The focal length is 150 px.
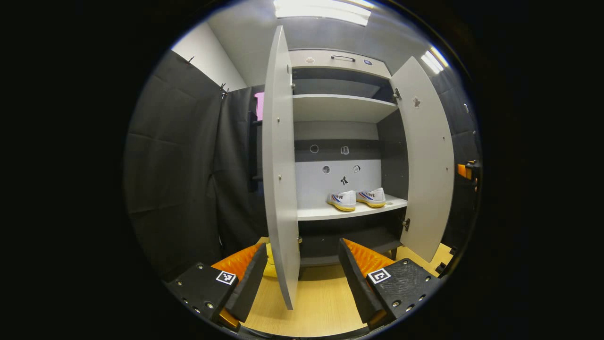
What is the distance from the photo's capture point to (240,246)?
3.716ft

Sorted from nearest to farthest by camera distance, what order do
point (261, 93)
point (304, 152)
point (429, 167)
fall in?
point (429, 167)
point (304, 152)
point (261, 93)

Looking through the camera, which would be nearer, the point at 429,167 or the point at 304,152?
the point at 429,167

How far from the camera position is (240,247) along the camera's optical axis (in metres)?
1.132

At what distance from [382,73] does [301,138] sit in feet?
1.888

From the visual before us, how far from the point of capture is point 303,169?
2.478 feet

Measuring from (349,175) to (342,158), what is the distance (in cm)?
11.1

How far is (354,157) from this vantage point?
77.3cm

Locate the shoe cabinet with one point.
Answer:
(340, 107)

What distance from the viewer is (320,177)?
76.2 centimetres

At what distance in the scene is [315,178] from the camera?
76.0 centimetres

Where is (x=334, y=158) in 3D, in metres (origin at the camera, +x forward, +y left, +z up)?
(0.765, -0.179, 0.078)

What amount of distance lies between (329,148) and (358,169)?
0.696 ft

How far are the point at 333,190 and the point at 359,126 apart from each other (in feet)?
1.428

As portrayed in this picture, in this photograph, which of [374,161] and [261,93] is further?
[261,93]

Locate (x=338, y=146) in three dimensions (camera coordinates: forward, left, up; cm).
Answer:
(76.6, -19.9, 15.6)

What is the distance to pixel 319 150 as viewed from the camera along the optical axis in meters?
0.759

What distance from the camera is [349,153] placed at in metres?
0.771
